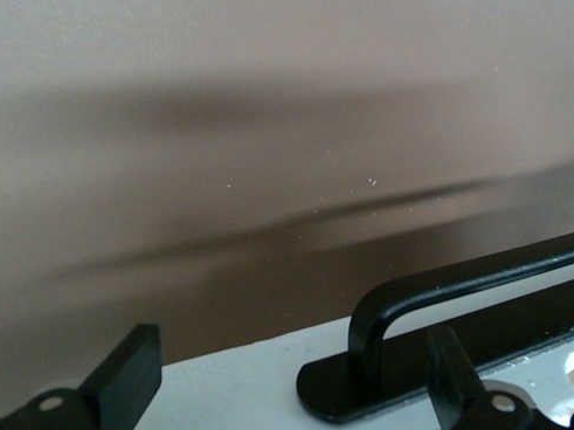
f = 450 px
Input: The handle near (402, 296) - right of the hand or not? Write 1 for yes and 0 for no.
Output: 1
